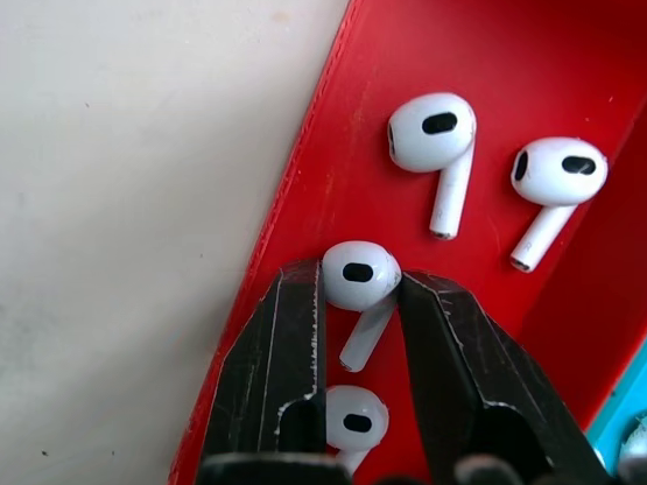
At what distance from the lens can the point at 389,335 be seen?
0.365ft

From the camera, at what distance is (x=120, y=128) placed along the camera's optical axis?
0.097 metres

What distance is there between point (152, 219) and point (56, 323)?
34 mm

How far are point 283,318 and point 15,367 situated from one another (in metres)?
0.076

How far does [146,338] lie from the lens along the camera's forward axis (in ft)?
0.358

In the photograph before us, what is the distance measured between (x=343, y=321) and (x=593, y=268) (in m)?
0.057

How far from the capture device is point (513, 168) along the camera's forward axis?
10.2cm

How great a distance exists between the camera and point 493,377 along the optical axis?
0.066m

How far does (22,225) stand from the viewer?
3.91 inches

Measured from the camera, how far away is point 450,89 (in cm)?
9.8

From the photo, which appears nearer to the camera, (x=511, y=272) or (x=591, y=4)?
(x=591, y=4)

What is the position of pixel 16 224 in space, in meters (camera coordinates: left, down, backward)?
(0.066, -0.004, -0.099)

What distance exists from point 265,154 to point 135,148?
0.027 meters

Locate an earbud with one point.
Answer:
(358,273)

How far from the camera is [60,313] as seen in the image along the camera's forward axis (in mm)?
105

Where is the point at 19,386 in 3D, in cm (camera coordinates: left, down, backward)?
(7.3, 3.4, -10.9)
